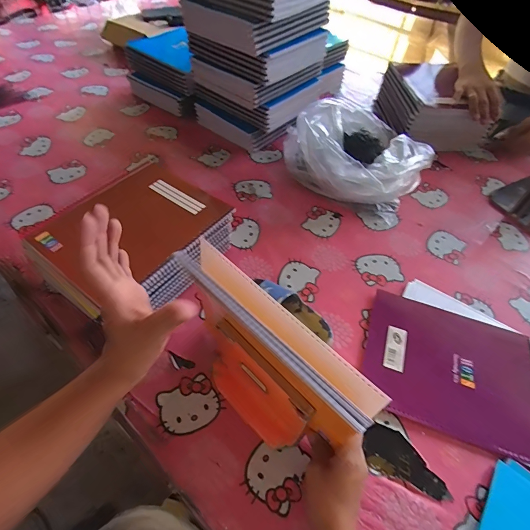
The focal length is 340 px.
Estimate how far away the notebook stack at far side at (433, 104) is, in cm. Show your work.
Edges: (389, 65), (483, 141)
Actual size ≈ 32.5 cm
Apparent size = √((483 - 389)² + (141 - 65)²) = 121 px
Depth = focal length · actual size / apparent size = 340 · 32.5 / 121 = 91.3 cm
